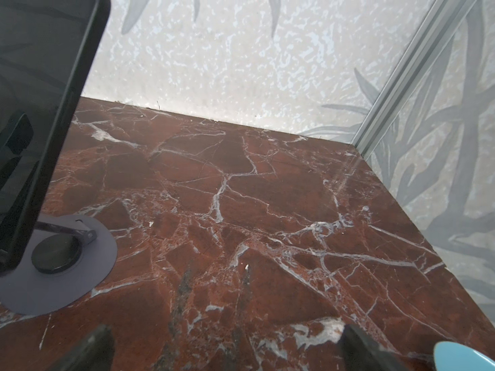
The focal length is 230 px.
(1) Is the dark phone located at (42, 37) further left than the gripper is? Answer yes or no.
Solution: yes
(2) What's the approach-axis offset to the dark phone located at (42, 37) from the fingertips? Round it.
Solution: 0.07 m.
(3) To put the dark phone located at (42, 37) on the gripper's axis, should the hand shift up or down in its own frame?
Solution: Up.
